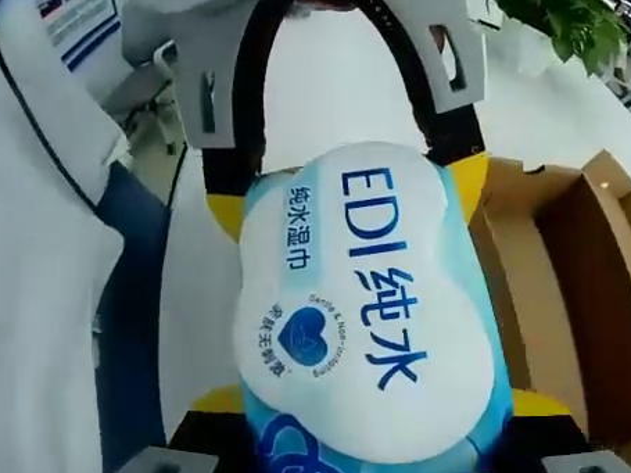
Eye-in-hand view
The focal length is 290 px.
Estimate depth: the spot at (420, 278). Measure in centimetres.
The spot at (420, 278) sits about 8.0 centimetres away.
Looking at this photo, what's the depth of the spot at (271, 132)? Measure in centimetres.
36.5 centimetres, roughly.
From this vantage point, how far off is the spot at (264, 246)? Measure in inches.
The spot at (264, 246) sits about 4.0 inches away.
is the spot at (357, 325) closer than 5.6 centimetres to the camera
no
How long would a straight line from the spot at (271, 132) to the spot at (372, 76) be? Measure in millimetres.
Approximately 206 millimetres.
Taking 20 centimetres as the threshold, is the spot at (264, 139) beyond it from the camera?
no
